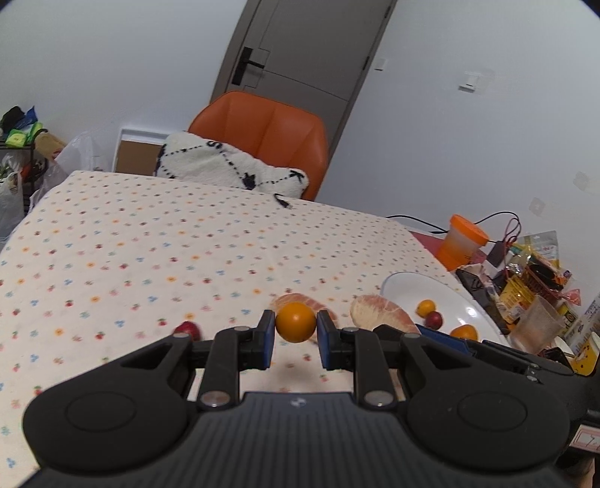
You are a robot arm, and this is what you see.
1. the depth at the small round orange near [296, 322] in cm? Answer in JSON.
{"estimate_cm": 14.8}
2. the depth at the surface at [504, 330] in cm? Answer in JSON.
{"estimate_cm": 38.9}
3. the depth at the surface at [338, 27] in cm? Answer in JSON.
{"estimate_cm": 130.8}
4. the depth at the surface at [318, 109] in cm? Answer in JSON.
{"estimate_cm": 162.9}
5. the depth at the surface at [222, 130] in cm? Answer in JSON.
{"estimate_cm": 85.3}
6. the depth at the surface at [226, 326] in cm? Answer in JSON.
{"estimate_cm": 23.5}
7. Let me know the depth of the surface at [218, 85]. Report lengths in cm. Answer in JSON.
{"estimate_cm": 134.3}
